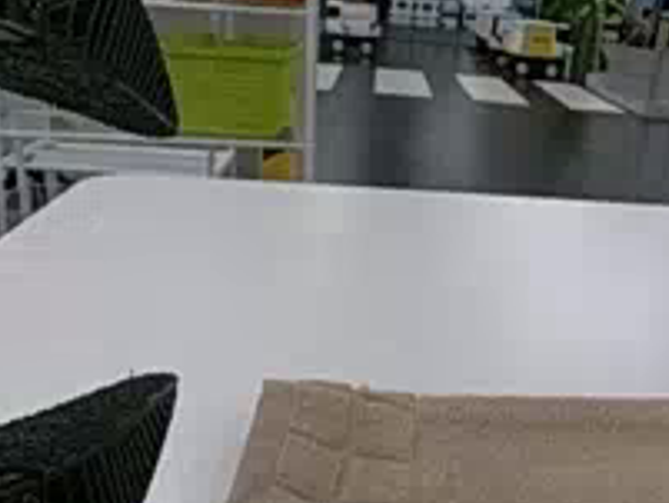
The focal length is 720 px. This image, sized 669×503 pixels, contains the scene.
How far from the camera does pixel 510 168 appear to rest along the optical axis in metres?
4.16

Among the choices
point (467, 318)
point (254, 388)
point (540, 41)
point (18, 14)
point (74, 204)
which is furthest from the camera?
point (540, 41)

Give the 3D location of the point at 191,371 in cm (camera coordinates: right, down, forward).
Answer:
(-7.2, 6.2, 38.8)

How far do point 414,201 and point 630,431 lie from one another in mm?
377

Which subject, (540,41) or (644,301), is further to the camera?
(540,41)

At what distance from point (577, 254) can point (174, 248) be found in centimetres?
31.3

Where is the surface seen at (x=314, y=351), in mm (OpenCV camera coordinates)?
(-10, 56, 410)

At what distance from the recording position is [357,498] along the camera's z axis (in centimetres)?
27.9

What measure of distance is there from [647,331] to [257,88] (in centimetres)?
122.6

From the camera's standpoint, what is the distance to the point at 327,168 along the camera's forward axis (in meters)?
4.00

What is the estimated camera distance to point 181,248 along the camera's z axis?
55.1 centimetres

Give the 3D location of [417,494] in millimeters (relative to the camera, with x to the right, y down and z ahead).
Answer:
(34, 98, 287)

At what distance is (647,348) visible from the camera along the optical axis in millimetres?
419

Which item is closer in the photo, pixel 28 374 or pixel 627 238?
pixel 28 374

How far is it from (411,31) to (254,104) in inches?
231.42

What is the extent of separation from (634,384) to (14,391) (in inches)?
12.50

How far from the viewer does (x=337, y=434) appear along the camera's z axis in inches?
12.13

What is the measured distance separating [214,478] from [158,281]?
0.21 metres

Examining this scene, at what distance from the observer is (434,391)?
1.216ft

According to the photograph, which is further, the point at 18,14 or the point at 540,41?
the point at 540,41

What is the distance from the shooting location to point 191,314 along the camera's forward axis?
1.479ft

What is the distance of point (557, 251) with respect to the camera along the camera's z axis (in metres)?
0.57

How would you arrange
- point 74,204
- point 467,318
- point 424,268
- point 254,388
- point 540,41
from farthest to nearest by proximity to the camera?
point 540,41 > point 74,204 > point 424,268 > point 467,318 > point 254,388
